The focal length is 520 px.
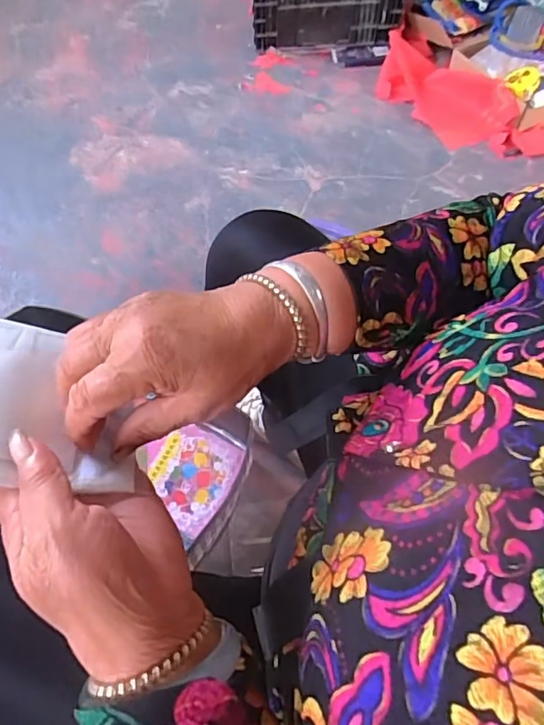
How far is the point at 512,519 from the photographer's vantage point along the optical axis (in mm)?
209

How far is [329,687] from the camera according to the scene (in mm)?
228

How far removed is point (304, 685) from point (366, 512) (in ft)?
0.26

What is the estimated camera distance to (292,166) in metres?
1.21

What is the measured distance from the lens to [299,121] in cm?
128.1

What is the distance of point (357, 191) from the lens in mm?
1186

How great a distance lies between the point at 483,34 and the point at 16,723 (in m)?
1.68

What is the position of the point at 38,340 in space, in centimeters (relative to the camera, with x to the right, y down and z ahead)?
(-14.1, -1.5, 30.3)

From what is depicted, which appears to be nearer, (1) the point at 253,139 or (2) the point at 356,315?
(2) the point at 356,315

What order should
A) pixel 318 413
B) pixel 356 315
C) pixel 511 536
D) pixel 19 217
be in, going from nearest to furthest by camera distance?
pixel 511 536
pixel 356 315
pixel 318 413
pixel 19 217

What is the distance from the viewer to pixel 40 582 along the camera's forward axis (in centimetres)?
22.3

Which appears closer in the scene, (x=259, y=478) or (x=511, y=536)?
(x=511, y=536)

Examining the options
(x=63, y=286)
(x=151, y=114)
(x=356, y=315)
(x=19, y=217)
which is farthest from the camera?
(x=151, y=114)

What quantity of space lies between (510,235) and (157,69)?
1440 mm

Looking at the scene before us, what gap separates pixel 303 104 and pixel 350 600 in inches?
53.12

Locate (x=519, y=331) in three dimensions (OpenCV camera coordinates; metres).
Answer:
(0.119, -0.017, 0.265)

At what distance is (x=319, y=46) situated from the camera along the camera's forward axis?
1399mm

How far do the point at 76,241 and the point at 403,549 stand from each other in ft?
3.50

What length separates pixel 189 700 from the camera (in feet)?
0.74

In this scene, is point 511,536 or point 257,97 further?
point 257,97

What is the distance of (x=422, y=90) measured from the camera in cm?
132.2

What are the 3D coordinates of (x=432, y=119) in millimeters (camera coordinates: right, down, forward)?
(392, -614, 1278)

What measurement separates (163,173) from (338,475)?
1.08 metres
